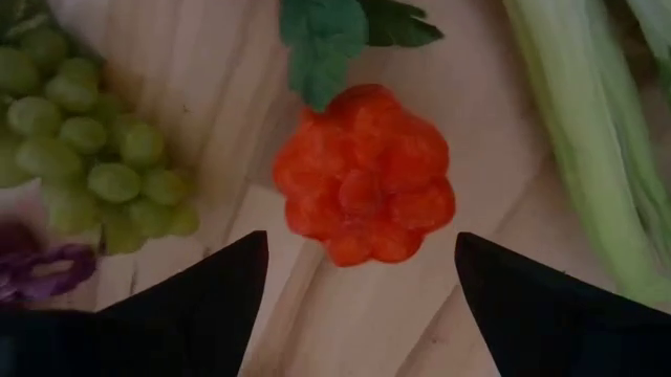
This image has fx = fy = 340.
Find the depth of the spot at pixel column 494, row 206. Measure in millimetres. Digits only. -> 185
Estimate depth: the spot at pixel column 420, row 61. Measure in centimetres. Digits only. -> 16.3
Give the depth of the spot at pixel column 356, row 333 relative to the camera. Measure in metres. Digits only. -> 0.220
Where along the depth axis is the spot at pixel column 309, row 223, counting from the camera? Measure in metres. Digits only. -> 0.141
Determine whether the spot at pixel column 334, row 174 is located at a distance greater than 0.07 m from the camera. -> yes
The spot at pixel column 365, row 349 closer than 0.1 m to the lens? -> no
